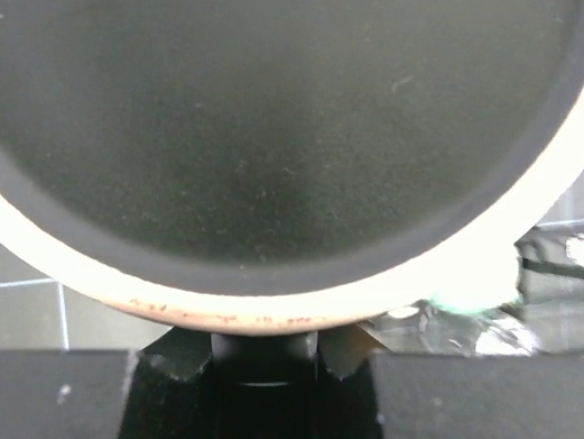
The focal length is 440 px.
Relative to the camera, pixel (515, 40) sits at a depth of 0.08 metres.
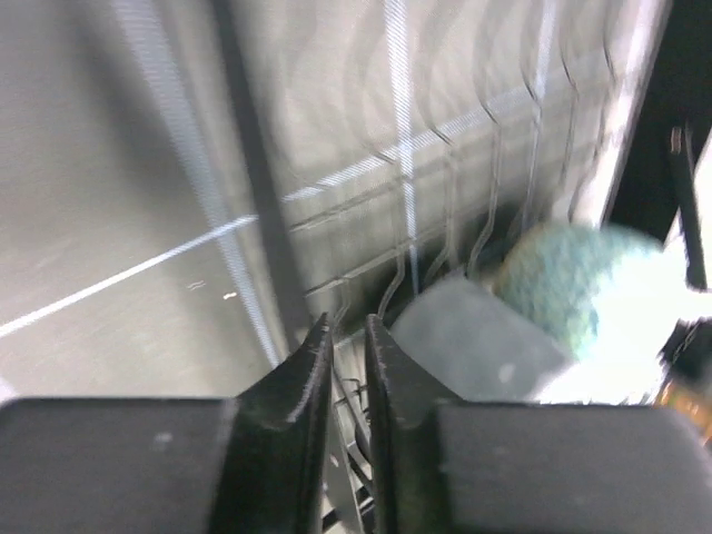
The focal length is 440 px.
Relative to the camera, pixel (189, 66) sits at a depth of 0.15 metres.
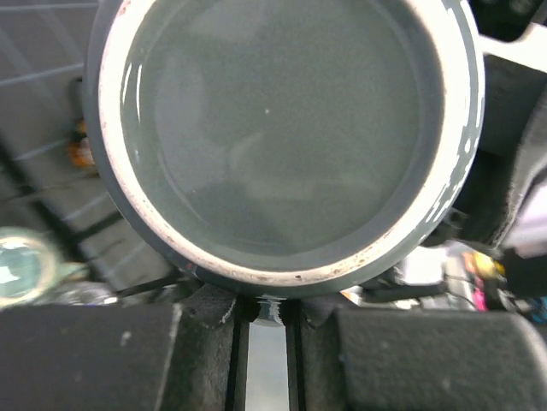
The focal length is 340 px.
Relative to the camera, pixel (399, 193) sits at a depth of 0.07 metres.
